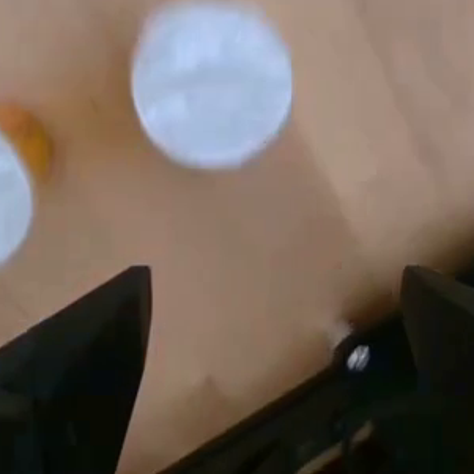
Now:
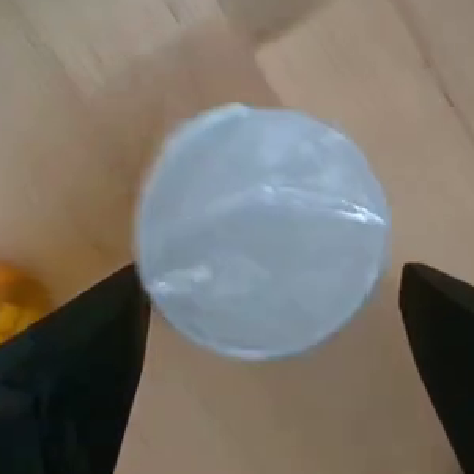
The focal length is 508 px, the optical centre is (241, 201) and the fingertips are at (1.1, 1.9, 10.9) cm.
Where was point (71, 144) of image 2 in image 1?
[72, 17]
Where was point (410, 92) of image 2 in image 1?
[333, 5]
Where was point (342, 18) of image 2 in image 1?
out of view
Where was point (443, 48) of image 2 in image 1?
out of view
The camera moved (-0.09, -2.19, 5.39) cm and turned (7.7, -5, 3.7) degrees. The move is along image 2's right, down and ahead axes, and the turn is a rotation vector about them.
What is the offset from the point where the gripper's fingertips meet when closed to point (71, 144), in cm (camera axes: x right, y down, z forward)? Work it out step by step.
In image 1: (72, 17)
Lens distortion: small
Corrected for the turn = (72, 17) rotated by (-7.7, 5, -3.7) degrees = (117, 104)
Disparity in x = 117 - 71 = 46 px
Pixels from centre = 117 - 241 = -124 px
Depth = (focal length · move right - pixels from centre · move ahead) / disparity = (508 · (-0.09) - (-124) · 5.39) / 46 = (-45.72 - (-668.36)) / 46 = 622.64 / 46 = 13.5 cm
Right of the camera = (x - centre x) · depth / focal length = (71 - 241) · 13.5 / 508 = -4.5 cm
Down from the camera = (y - centre y) · depth / focal length = (144 - 201) · 13.5 / 508 = -1.5 cm
From the fingertips = (right, down, depth) - fingertips = (-4.5, -1.5, 13.5) - (1.1, 1.9, 10.9) = (-5.6, -3.4, 2.6) cm
If I closed now, would that point be between the fingertips? no
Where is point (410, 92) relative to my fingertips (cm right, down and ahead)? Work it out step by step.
In image 1: (333, 5)
Lens distortion: small
Corrected for the turn = (333, 5) rotated by (-7.7, 5, -3.7) degrees = (364, 70)
Disparity in x = 364 - 410 = -46 px
Pixels from centre = 364 - 241 = 123 px
Depth = (focal length · move right - pixels from centre · move ahead) / disparity = (508 · (-0.09) - 123 · 5.39) / (-46) = (-45.72 - 662.97) / (-46) = -708.69 / (-46) = 15.4 cm
Right of the camera = (x - centre x) · depth / focal length = (410 - 241) · 15.4 / 508 = 5.1 cm
Down from the camera = (y - centre y) · depth / focal length = (92 - 201) · 15.4 / 508 = -3.3 cm
From the fingertips = (right, down, depth) - fingertips = (5.1, -3.3, 15.4) - (1.1, 1.9, 10.9) = (4.0, -5.2, 4.5) cm
If I closed now, would that point be between the fingertips? no
